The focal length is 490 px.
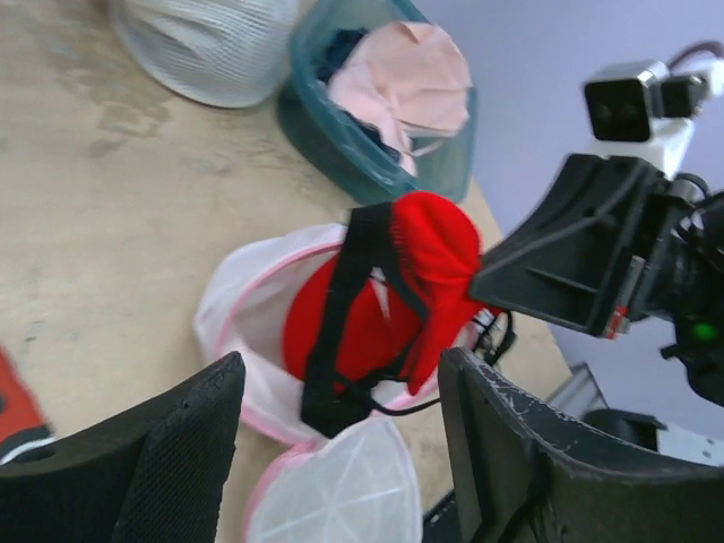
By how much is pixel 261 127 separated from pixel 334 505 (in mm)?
361

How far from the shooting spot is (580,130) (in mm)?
703

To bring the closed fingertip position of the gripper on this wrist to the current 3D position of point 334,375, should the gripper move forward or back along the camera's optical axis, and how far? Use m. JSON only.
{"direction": "forward", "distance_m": 0.097}

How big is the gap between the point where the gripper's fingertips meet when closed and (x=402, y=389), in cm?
11.8

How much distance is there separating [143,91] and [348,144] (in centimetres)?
18.4

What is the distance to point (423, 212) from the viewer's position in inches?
8.79

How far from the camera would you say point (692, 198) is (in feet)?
0.832

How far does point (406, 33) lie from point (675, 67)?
392mm

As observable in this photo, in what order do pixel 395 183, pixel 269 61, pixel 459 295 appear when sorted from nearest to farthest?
pixel 459 295 → pixel 269 61 → pixel 395 183

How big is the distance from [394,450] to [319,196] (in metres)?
0.264

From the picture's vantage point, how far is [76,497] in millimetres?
64

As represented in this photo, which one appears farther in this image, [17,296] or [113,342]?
[113,342]

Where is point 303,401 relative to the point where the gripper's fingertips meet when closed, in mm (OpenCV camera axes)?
(-26, 40, 101)

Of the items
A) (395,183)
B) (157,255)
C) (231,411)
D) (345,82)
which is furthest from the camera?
(345,82)

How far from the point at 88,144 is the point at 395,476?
0.356 meters

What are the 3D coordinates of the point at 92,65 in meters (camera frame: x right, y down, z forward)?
(-0.219, -0.167, 0.398)

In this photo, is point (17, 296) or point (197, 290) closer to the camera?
point (17, 296)

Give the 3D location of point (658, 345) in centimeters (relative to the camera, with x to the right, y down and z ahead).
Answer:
(42.8, 10.7, 68.2)

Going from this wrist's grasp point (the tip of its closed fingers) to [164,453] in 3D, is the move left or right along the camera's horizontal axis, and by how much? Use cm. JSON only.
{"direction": "left", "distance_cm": 3.3}

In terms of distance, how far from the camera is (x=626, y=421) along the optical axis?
17.46 inches

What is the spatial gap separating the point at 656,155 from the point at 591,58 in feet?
1.641

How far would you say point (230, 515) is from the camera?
318mm

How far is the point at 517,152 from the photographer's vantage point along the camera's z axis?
770 millimetres

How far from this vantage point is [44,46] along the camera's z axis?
377 mm

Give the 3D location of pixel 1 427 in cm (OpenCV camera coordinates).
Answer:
(-18.5, 8.0, 25.2)

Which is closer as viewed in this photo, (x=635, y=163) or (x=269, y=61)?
(x=635, y=163)

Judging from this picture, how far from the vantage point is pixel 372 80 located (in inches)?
23.30
